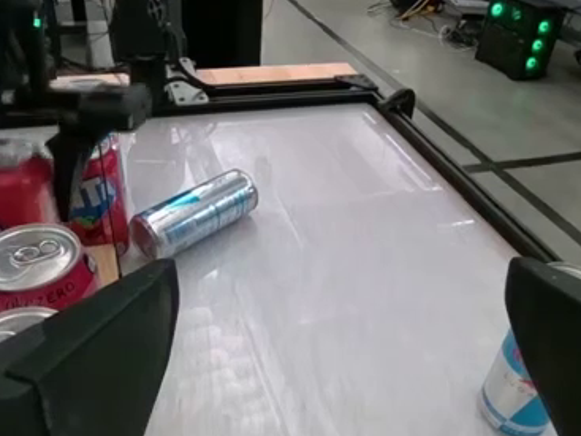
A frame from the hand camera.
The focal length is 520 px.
Imagine sliding the silver-topped can at (32, 265) to where the slim blue-and-silver can at (513, 411) is: how far left/right, up/down and forward/back does it go, by the camera's axes? I need it in meters. A rough figure will do. Count right and up and forward as positive. Answer in JSON.
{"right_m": 0.30, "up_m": -0.12, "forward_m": 0.11}
Which horizontal direction in the frame leads the silver-blue can at (182, 219) to the slim blue-and-silver can at (513, 411)? Answer in JSON.
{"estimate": "right"}
hey, quick one: if someone slid the silver-blue can at (182, 219) over to the silver-topped can at (32, 265), would it be getting closer to the camera or farther from it? Answer in JSON.
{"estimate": "closer"}
When the slim blue-and-silver can at (513, 411) is moved to the silver-blue can at (182, 219), is the motion up or down in the image? Answer in JSON.
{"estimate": "up"}
